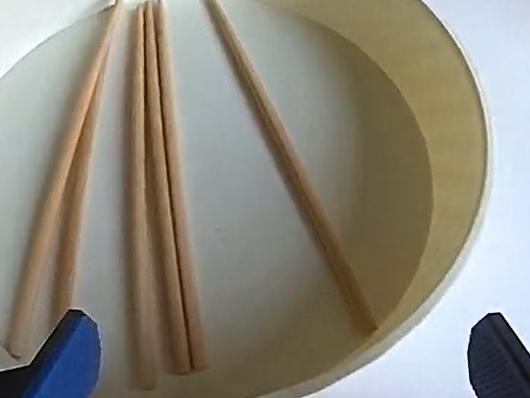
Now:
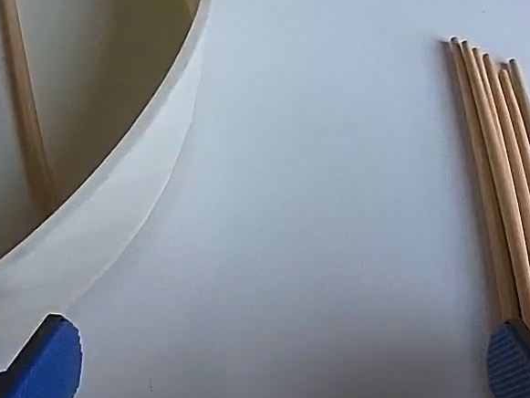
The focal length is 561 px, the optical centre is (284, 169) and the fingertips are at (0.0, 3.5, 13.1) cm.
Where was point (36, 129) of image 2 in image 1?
[316, 206]
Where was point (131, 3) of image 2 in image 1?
[368, 104]
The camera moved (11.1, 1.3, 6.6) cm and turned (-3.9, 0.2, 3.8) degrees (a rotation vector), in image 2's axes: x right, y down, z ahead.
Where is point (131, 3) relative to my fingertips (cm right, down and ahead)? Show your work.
Match in image 1: (368, 104)
Lens distortion: noticeable, but triangulation still works here
With the camera's turn undone = (368, 104) rotated by (3.9, -0.2, -3.8) degrees = (361, 60)
Disparity in x = 361 - 131 = 230 px
Pixels from centre = 361 - 284 = 77 px
Depth = (focal length * move right - pixels from centre * move ahead) / disparity = (561 * 11.1 - 77 * 6.6) / 230 = (6227.1 - 508.2) / 230 = 5718.9 / 230 = 24.9 cm
Right of the camera ~ -7.2 cm
Down from the camera ~ -7.8 cm
From the fingertips = (right, down, depth) - fingertips = (-7.2, -7.8, 24.9) - (0.0, 3.5, 13.1) = (-7.2, -11.3, 11.8) cm
Between the fingers? no
